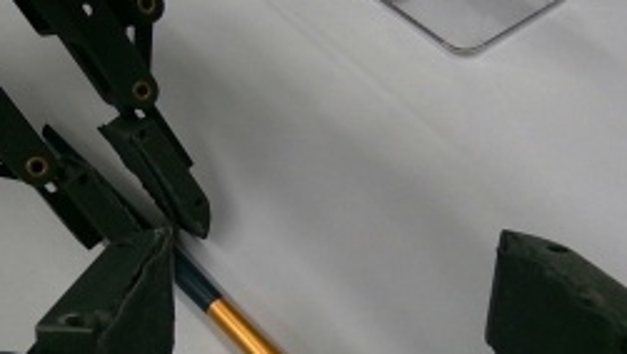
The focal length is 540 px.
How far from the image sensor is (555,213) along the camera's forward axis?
0.561 feet

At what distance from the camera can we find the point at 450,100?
0.666 ft

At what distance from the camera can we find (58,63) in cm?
23.7

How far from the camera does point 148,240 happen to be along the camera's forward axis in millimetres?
88

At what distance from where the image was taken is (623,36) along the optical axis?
0.710 ft

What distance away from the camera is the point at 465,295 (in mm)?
157

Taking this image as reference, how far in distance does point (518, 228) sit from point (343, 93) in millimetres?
81

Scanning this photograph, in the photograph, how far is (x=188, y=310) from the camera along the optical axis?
0.161 m

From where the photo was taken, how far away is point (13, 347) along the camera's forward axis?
15.8 cm

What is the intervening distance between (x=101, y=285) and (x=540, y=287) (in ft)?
0.213

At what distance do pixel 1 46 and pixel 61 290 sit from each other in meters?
0.141

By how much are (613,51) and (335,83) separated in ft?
0.337

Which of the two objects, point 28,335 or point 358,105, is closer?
point 28,335

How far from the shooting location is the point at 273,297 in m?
0.161

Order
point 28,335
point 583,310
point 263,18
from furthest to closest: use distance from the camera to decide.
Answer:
point 263,18 > point 28,335 > point 583,310

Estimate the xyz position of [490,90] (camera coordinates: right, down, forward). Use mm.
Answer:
(64, -31, 204)

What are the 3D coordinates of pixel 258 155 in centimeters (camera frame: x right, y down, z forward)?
(-2.0, -0.7, 19.5)

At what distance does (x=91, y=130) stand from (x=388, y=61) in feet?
0.392

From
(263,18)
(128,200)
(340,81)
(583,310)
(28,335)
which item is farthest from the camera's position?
(263,18)

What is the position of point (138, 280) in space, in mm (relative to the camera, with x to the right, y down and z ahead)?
(-26, 15, 77)

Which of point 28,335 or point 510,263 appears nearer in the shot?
point 510,263

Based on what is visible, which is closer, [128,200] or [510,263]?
[510,263]

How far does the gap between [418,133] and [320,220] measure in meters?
0.049
